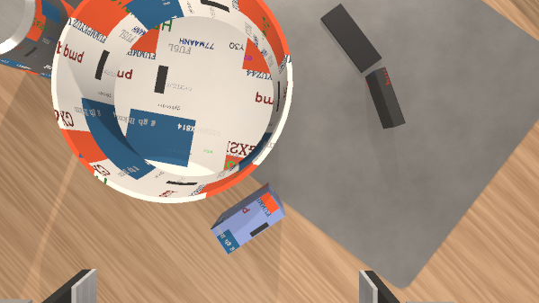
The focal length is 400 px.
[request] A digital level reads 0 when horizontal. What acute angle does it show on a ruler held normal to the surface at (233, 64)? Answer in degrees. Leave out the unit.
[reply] 90
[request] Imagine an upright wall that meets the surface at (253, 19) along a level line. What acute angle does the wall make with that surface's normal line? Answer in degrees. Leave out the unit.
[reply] 84
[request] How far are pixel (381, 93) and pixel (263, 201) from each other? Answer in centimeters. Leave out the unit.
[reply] 13.6
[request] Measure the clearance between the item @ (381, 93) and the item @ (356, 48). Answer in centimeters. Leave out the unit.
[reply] 0.5
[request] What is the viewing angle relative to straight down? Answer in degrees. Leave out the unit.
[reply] 1
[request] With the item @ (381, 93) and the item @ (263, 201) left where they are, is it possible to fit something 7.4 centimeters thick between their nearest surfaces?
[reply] Yep.
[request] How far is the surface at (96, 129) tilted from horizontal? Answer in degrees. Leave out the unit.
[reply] 83
